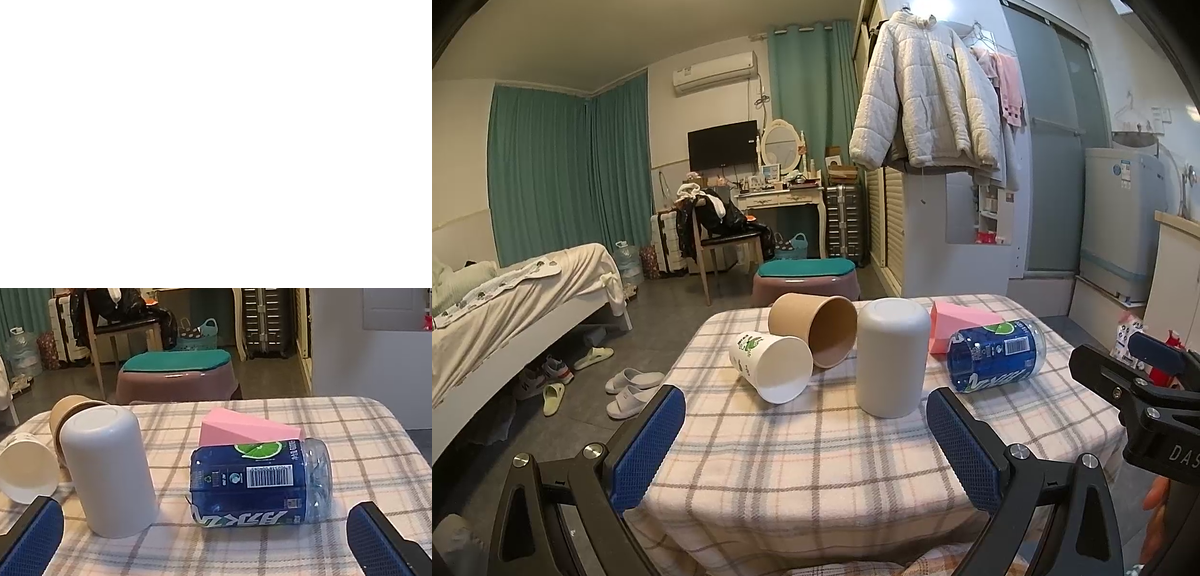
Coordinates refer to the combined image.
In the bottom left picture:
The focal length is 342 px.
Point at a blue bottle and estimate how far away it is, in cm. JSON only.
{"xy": [260, 485], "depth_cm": 24.5}
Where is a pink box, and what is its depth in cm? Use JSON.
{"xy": [241, 429], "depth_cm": 32.3}
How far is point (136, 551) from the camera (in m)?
0.259
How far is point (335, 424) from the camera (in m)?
0.417
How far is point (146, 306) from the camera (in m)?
1.907
